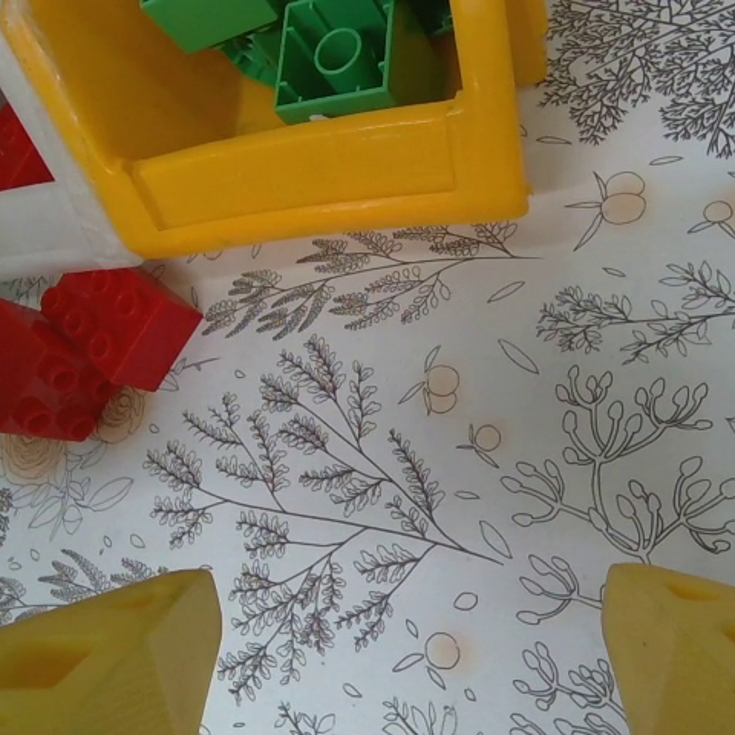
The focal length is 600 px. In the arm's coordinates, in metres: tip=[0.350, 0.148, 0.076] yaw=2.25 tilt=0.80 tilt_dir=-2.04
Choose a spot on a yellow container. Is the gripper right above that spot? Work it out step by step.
Yellow container: at (385, 172)
Spot straight below the gripper: (508, 571)
Gap right in the image ≈ -0.013 m
Gap up in the image ≈ 0.093 m
Image right, in the arm's axes = (cos(yaw), sin(yaw)) = (cos(2.25), sin(2.25)) = (-0.628, 0.778)
Image up, in the arm's axes = (-sin(yaw), cos(yaw)) = (-0.778, -0.628)
Move = gap right * image right + gap up * image up = -0.013 * (-0.628, 0.778) + 0.093 * (-0.778, -0.628) = (-0.064, -0.069) m
New position = tip + move = (0.350, 0.148) + (-0.064, -0.069) = (0.286, 0.079) m
Distance to move = sqrt((-0.064)^2 + (-0.069)^2) = 0.094 m
Lined up (within 0.02 m)? 0.094 >= 0.02, so no
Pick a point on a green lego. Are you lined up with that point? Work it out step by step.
Green lego: at (357, 54)
Spot straight below the gripper: (508, 571)
Gap right in the image ≈ -0.017 m
Gap up in the image ≈ 0.123 m
Image right, in the arm's axes = (cos(yaw), sin(yaw)) = (cos(2.25), sin(2.25)) = (-0.628, 0.778)
Image up, in the arm's axes = (-sin(yaw), cos(yaw)) = (-0.778, -0.628)
Move = gap right * image right + gap up * image up = -0.017 * (-0.628, 0.778) + 0.123 * (-0.778, -0.628) = (-0.085, -0.090) m
New position = tip + move = (0.350, 0.148) + (-0.085, -0.090) = (0.265, 0.058) m
Distance to move = sqrt((-0.085)^2 + (-0.090)^2) = 0.124 m
Lined up (within 0.02 m)? 0.124 >= 0.02, so no
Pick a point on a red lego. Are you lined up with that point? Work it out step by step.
Red lego: at (121, 317)
Spot straight below the gripper: (508, 571)
Gap right in the image ≈ -0.113 m
Gap up in the image ≈ 0.078 m
Image right, in the arm's axes = (cos(yaw), sin(yaw)) = (cos(2.25), sin(2.25)) = (-0.628, 0.778)
Image up, in the arm's axes = (-sin(yaw), cos(yaw)) = (-0.778, -0.628)
Move = gap right * image right + gap up * image up = -0.113 * (-0.628, 0.778) + 0.078 * (-0.778, -0.628) = (0.010, -0.137) m
New position = tip + move = (0.350, 0.148) + (0.010, -0.137) = (0.360, 0.011) m
Distance to move = sqrt(0.010^2 + (-0.137)^2) = 0.137 m
Lined up (within 0.02 m)? 0.137 >= 0.02, so no
